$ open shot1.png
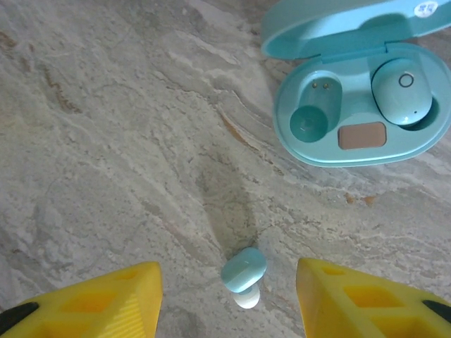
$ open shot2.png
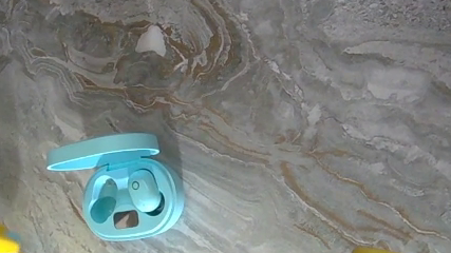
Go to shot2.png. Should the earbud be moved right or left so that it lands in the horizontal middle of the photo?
Right.
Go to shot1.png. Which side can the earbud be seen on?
Right.
